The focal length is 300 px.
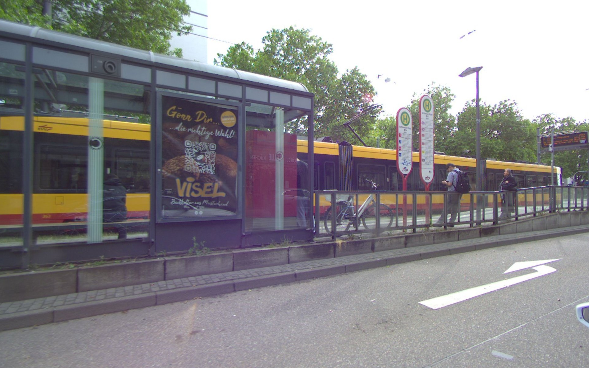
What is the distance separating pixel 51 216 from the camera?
829 centimetres

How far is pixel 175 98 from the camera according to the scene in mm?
4612

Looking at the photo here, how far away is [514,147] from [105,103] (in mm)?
60738

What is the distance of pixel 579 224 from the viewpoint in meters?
10.8

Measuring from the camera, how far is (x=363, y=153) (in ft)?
46.2

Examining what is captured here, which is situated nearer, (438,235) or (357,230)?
(357,230)

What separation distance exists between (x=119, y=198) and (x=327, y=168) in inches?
380

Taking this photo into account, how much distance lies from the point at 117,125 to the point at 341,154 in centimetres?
864

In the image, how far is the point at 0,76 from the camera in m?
4.90

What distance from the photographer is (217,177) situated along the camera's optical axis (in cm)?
499

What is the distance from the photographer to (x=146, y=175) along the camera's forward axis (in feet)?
14.3

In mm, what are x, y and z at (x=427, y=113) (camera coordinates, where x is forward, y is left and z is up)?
(7851, -3450, 1767)

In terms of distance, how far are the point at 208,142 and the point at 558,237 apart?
10151 millimetres

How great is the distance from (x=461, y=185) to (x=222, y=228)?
20.7ft

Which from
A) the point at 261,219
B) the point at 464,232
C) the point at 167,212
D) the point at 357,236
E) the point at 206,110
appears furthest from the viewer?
the point at 464,232

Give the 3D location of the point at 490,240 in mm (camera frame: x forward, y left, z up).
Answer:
(7757, -5047, -1384)

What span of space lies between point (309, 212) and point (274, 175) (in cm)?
95

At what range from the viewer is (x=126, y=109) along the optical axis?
5.82 m

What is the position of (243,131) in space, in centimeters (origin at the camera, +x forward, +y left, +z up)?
(543, 92, 90)

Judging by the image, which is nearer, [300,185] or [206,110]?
[206,110]

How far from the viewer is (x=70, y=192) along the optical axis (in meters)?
8.39

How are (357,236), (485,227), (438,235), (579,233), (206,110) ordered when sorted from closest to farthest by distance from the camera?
(206,110) → (357,236) → (438,235) → (485,227) → (579,233)

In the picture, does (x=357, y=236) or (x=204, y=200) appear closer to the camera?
(x=204, y=200)
